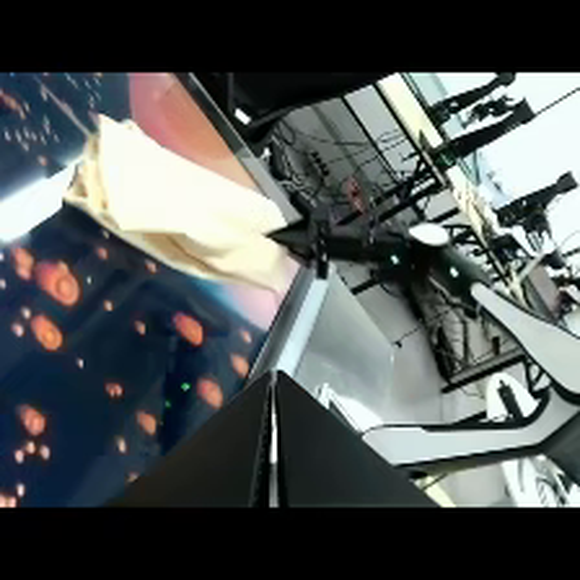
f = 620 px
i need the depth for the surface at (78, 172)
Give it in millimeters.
771 mm.
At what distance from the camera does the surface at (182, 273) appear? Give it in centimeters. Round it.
87 cm.
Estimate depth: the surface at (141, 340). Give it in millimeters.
743 mm.
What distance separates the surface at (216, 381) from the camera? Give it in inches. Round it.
32 in.
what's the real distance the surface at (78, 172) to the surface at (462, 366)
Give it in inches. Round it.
138 in.
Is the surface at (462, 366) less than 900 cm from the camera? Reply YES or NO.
YES.
